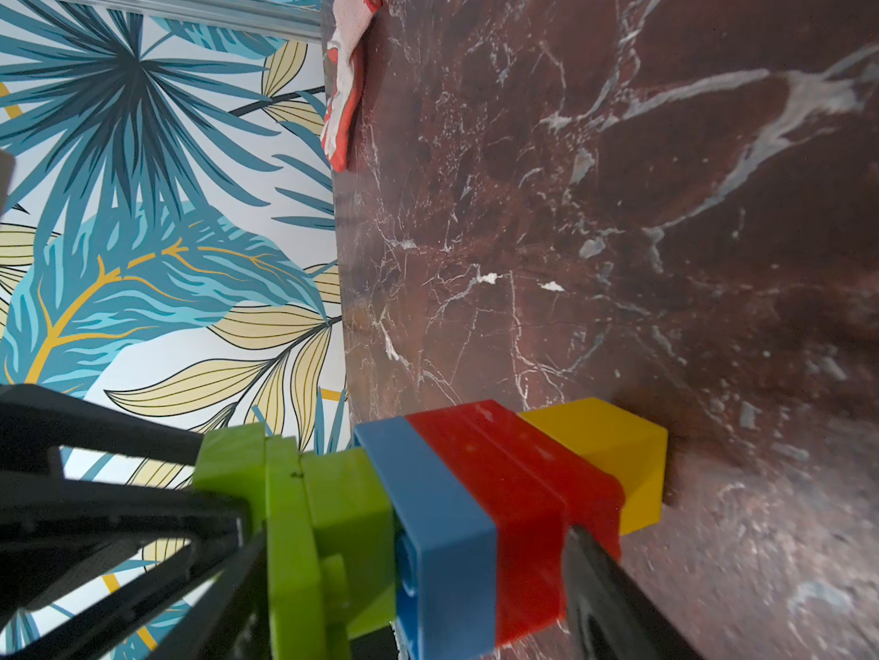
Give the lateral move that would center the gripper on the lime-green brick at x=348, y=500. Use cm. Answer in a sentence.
The left/right displacement of the lime-green brick at x=348, y=500 relative to the tool tip is 1.8cm to the left.
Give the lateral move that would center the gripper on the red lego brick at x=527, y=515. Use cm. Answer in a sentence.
The left/right displacement of the red lego brick at x=527, y=515 relative to the tool tip is 2.5cm to the right.
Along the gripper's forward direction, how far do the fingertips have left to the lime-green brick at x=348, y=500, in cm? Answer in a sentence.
The fingertips would draw level with the lime-green brick at x=348, y=500 after a forward move of 0.6cm.
